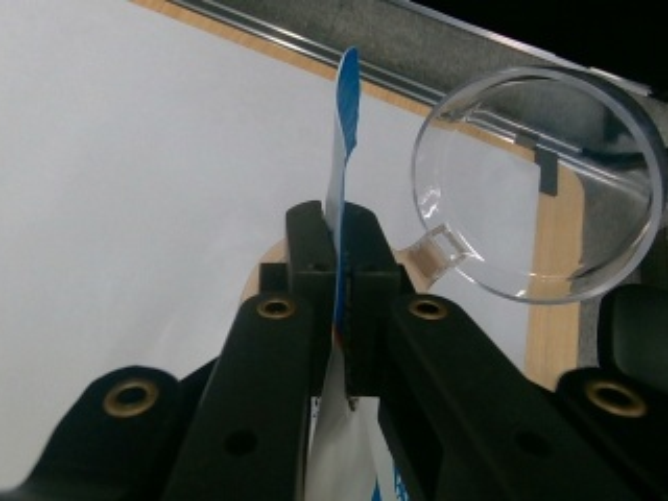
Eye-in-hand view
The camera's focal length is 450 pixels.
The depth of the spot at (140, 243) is 26 cm.
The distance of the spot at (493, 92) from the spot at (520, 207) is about 22 cm.
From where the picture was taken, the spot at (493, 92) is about 15 cm away.
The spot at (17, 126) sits 27 cm from the camera.
